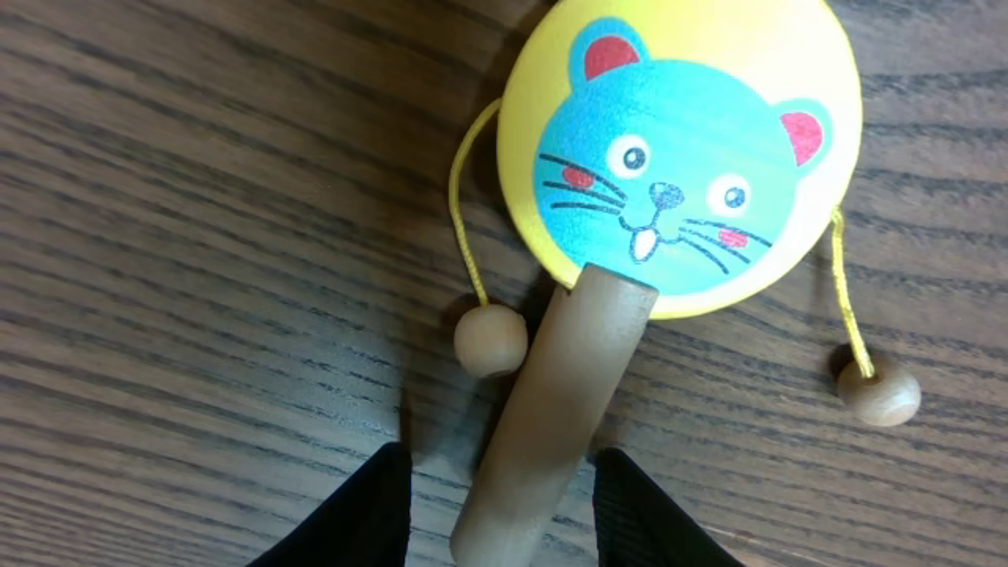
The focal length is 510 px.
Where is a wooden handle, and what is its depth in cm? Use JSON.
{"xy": [596, 315], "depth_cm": 7.5}
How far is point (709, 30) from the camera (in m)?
0.06
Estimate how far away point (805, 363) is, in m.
0.09
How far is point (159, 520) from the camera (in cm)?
10.8
